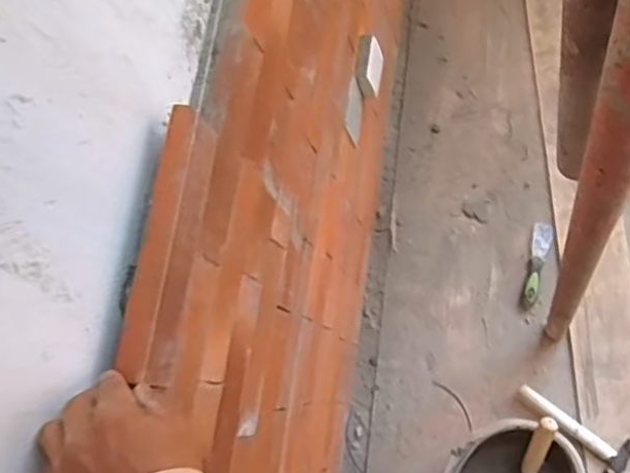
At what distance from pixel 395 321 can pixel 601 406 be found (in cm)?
46.0

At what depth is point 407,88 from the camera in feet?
4.894

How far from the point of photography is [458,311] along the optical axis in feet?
4.404

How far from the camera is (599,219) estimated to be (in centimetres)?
51.8

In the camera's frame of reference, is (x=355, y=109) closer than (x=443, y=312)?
Yes

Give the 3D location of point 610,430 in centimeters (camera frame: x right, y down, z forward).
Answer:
(59.1, 39.0, 120.3)

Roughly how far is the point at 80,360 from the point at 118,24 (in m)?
0.260

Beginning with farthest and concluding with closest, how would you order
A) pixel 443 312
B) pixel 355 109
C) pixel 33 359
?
pixel 443 312 → pixel 355 109 → pixel 33 359

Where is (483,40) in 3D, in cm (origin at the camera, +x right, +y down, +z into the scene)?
(40.2, -46.0, 148.8)

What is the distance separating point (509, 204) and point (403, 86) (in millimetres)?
368

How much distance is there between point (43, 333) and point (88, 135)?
14.6 centimetres

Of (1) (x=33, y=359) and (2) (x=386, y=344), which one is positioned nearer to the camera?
(1) (x=33, y=359)

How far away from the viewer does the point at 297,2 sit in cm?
84.4

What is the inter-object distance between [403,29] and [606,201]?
115.6 centimetres

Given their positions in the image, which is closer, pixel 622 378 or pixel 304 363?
pixel 304 363

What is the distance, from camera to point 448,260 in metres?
1.374

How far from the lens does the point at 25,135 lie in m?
0.473

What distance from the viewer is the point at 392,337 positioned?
4.489 ft

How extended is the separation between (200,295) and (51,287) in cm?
16.5

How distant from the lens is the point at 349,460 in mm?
1323

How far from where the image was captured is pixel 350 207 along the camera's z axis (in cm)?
122.7

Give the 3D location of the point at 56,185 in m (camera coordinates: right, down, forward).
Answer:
(-0.171, -0.035, 0.508)

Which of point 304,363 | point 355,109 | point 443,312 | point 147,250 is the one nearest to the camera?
point 147,250
